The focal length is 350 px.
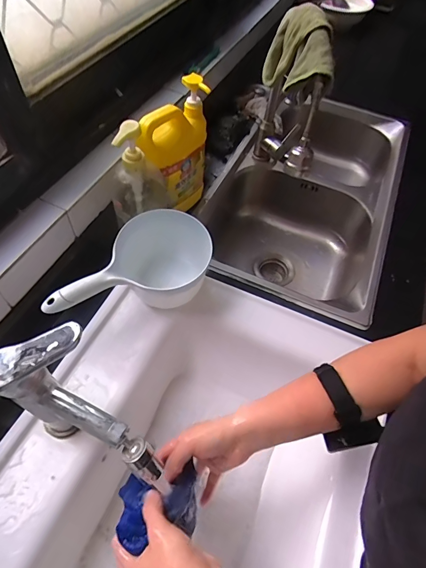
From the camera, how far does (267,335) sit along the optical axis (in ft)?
1.916

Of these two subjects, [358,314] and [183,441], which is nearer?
[183,441]

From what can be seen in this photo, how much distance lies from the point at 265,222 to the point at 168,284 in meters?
0.476

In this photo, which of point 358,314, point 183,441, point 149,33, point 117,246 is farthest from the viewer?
point 149,33

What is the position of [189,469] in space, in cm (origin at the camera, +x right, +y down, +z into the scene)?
(-2.8, 22.4, 42.3)

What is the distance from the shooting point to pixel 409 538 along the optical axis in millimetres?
235

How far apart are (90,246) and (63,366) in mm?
229

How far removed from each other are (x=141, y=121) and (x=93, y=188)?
135mm

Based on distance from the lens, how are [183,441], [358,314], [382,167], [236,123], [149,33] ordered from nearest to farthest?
1. [183,441]
2. [358,314]
3. [149,33]
4. [236,123]
5. [382,167]

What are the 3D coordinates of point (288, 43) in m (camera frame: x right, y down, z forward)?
(0.132, -0.420, 0.613)

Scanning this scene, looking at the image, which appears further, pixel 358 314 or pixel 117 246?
pixel 358 314

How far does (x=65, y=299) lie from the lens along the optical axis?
459 millimetres

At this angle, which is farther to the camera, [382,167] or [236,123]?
[382,167]

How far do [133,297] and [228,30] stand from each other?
0.770m

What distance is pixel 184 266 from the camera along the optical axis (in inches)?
24.72

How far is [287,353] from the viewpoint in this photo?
1.864ft

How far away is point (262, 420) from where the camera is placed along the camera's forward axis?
409mm

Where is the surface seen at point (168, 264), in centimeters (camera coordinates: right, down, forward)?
(-7.9, -3.3, 61.5)

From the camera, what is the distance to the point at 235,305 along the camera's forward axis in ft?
2.005

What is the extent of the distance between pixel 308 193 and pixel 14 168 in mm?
691

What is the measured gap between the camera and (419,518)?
9.02 inches

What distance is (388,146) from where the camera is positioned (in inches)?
41.96

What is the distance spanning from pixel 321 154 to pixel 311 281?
0.476 metres
